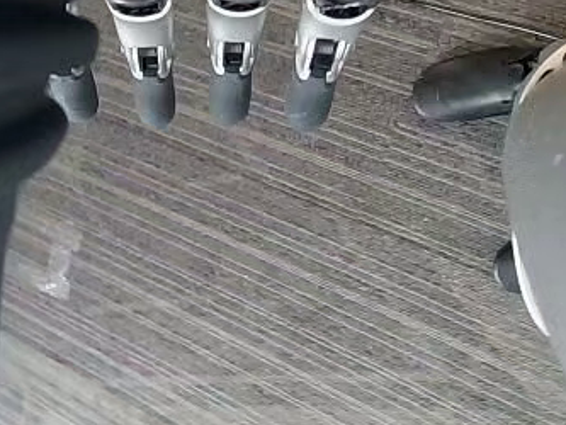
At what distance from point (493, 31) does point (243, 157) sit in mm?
301

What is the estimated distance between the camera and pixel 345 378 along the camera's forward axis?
0.76 metres

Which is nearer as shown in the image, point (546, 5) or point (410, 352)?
point (546, 5)

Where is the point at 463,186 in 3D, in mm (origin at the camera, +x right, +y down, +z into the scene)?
(193, -30, 639)

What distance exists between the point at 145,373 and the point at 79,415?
0.746ft

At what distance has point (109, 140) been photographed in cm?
74.8

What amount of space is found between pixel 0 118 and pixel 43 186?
846 mm

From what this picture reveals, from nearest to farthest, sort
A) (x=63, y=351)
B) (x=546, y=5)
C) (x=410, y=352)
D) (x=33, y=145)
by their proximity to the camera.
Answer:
(x=33, y=145), (x=546, y=5), (x=410, y=352), (x=63, y=351)

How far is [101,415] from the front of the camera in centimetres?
97.3

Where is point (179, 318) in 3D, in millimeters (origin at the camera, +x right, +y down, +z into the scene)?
(-160, 165, 822)

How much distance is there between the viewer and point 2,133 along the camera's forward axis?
0.06m

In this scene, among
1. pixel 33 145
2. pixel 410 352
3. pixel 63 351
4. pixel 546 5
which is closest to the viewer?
pixel 33 145

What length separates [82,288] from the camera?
87.4 centimetres

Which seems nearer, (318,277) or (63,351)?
(318,277)

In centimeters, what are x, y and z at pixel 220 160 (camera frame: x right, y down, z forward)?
(-8.3, -6.8, 70.5)

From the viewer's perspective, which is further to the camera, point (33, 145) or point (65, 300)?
point (65, 300)

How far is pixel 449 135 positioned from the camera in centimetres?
62.6

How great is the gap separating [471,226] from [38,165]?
0.63m

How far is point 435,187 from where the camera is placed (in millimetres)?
647

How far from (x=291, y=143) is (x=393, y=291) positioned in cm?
22.0

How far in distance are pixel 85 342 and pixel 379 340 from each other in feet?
1.68

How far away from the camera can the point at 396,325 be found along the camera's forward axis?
71.2cm

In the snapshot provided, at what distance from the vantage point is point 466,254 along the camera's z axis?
661 mm
